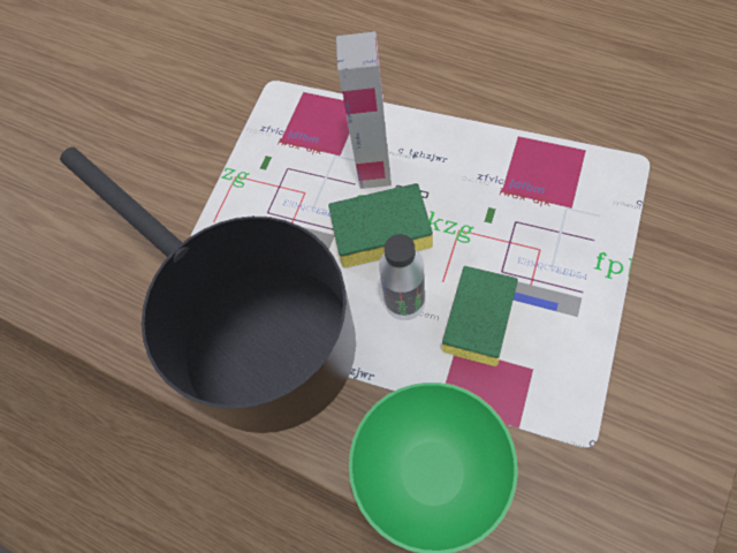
distance the sponge located at x=479, y=315 and the box located at x=364, y=107
A) 15.2 cm
B) 24.7 cm
B) 24.7 cm
Find the distance between pixel x=290, y=347 and the camera.
A) 757.4 cm
B) 347.6 cm
C) 159.5 cm
D) 73.2 cm
D) 73.2 cm
Tell me the distance between pixel x=351, y=459 and the bowl located at x=433, y=468.
A) 16.8 cm
B) 9.3 cm
B) 9.3 cm
What's the depth of pixel x=402, y=454 in this frame?
A) 133.6 cm
B) 67.2 cm
B) 67.2 cm
